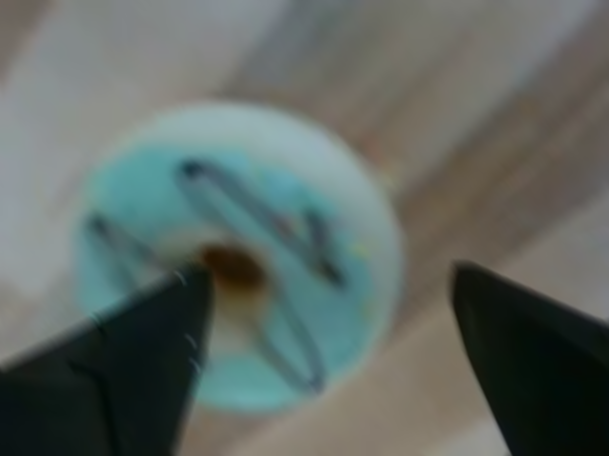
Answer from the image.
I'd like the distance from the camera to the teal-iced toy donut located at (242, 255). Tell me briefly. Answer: Estimated at 0.10 meters.
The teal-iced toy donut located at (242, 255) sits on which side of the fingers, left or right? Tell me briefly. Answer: left
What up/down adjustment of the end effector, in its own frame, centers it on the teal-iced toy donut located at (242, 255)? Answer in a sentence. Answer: That's 0.01 meters up, gripper frame.
